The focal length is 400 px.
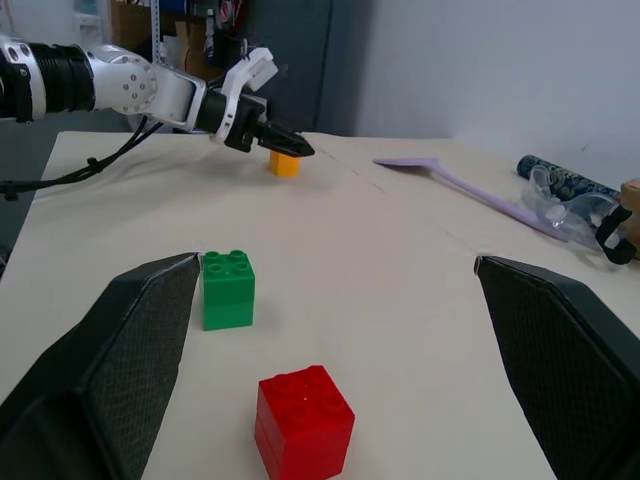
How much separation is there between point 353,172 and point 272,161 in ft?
0.413

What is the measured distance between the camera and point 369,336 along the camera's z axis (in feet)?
0.853

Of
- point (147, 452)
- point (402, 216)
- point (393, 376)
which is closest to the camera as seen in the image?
point (147, 452)

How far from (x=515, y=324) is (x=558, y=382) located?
0.016 m

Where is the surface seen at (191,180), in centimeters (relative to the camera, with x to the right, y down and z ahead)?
(-14.8, -6.8, 46.7)

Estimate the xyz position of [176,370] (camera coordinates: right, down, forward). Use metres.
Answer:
(-0.029, 0.028, 0.083)

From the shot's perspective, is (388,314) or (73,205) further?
(73,205)

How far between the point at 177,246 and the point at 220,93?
206mm

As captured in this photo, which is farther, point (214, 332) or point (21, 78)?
point (21, 78)

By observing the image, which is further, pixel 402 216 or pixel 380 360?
pixel 402 216

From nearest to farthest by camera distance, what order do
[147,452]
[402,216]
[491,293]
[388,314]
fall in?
[147,452] → [491,293] → [388,314] → [402,216]

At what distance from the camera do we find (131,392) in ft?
0.209

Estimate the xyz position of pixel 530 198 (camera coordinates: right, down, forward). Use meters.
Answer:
(0.285, -0.053, 0.525)

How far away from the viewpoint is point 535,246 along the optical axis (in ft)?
1.430

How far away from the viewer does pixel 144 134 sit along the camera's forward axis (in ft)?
1.559

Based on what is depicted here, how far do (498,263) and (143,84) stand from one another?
390 millimetres

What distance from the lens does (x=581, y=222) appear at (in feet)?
1.485

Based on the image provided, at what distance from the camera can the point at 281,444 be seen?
15.2 cm

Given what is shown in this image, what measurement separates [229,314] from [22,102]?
0.842ft

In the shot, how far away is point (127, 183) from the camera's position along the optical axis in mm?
430

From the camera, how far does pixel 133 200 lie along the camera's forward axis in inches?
15.62

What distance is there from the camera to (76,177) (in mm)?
412
